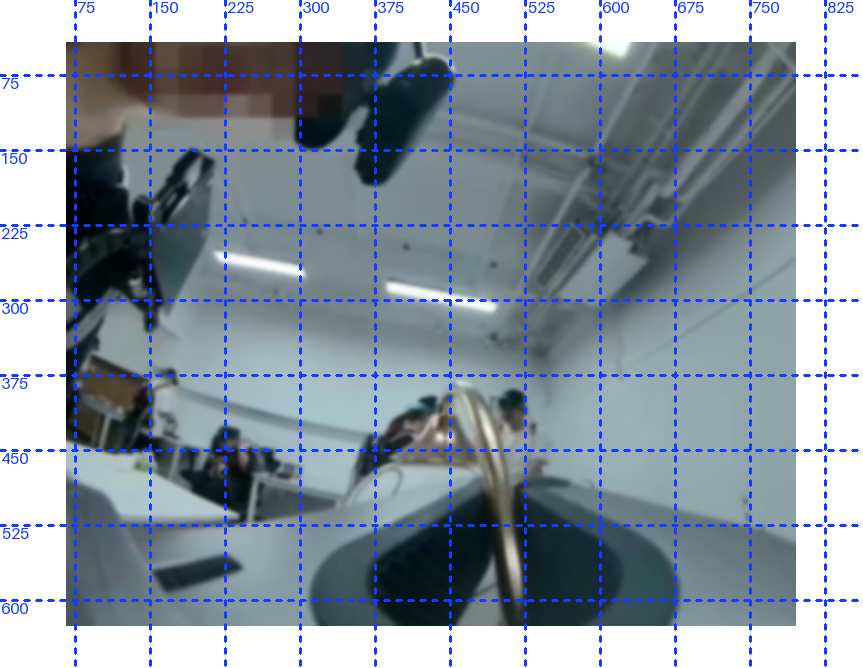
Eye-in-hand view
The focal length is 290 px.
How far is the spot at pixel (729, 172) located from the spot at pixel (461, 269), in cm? 286 centimeters
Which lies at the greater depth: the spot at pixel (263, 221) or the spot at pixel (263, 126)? the spot at pixel (263, 221)
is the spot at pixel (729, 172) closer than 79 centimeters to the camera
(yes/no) no
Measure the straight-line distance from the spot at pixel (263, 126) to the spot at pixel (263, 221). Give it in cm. 130 centimeters
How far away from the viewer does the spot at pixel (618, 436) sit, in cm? 230 centimeters
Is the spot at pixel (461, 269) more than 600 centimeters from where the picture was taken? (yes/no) no
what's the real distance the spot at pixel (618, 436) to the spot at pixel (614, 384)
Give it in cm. 52 centimeters
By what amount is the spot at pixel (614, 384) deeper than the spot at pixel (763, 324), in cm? 148 centimeters
